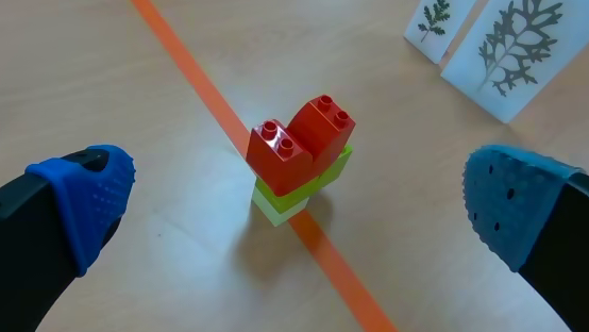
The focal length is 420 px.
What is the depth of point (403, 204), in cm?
34.9
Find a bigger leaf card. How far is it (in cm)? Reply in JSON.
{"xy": [518, 35], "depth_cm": 39.6}
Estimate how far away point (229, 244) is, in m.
0.306
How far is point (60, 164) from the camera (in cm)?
8.6
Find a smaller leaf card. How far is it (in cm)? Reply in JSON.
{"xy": [443, 13], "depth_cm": 46.0}
